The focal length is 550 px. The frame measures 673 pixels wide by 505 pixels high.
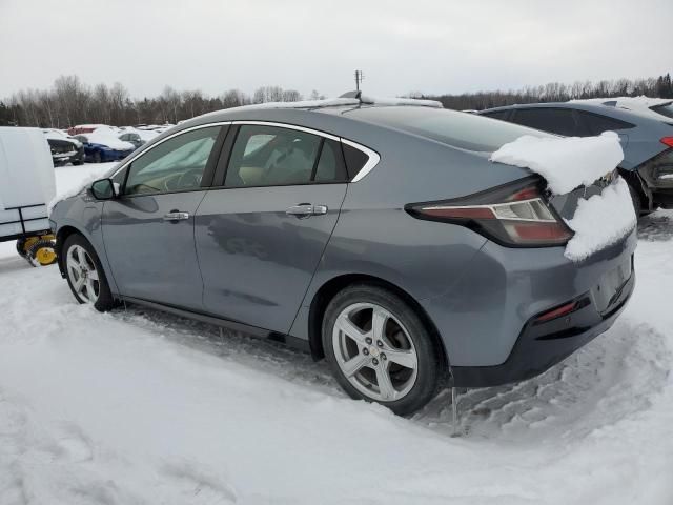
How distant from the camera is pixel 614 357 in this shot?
10.7ft

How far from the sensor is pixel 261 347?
371 cm

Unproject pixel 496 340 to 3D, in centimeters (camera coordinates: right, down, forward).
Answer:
(69, 38, 237)

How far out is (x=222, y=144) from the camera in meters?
3.42

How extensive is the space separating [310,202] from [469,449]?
1.40m

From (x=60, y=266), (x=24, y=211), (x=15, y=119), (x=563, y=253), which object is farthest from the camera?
(x=15, y=119)

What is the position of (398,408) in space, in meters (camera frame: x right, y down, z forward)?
(0.30, 0.77, 2.73)

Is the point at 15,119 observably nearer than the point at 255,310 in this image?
No

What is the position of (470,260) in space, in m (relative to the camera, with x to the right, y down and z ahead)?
(0.57, 0.03, 2.34)

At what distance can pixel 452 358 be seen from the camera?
2498 millimetres

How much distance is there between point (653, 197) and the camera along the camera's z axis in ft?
20.2

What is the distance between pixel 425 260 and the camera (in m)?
2.44

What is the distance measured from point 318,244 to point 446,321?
76 cm

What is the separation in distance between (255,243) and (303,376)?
2.81 ft

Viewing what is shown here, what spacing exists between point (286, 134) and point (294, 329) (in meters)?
1.10

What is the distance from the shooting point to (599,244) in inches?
100.0

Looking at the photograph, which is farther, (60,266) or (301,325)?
(60,266)

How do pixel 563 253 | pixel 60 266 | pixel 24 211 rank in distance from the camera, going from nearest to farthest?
pixel 563 253 → pixel 60 266 → pixel 24 211

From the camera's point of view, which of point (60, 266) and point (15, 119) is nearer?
point (60, 266)

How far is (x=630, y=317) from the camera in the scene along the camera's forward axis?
3.69 metres

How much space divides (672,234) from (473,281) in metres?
5.10

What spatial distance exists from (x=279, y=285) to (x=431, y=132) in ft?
3.76

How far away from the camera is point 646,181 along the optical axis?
6168 mm
